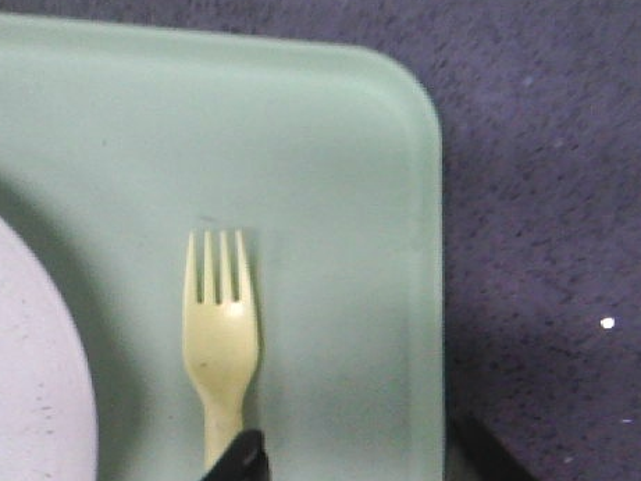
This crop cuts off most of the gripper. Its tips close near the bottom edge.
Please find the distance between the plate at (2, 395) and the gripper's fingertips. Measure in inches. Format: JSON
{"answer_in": 6.2}
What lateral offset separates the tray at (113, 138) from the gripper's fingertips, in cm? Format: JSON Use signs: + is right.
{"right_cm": -8.8}
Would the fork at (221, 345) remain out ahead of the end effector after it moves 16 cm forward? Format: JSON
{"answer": false}
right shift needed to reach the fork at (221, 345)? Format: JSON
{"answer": false}
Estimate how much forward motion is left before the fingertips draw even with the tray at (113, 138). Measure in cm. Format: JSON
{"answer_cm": 14.7}
